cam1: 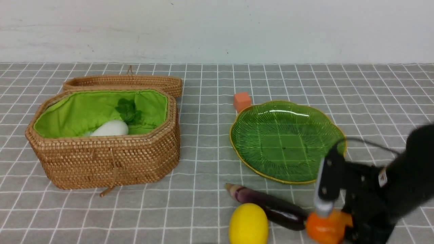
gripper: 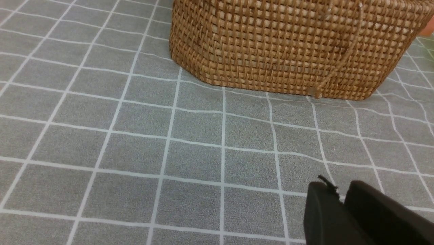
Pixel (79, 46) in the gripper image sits 34cm from the camera.
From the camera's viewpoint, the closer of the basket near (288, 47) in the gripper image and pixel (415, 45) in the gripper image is the basket near (288, 47) in the gripper image.
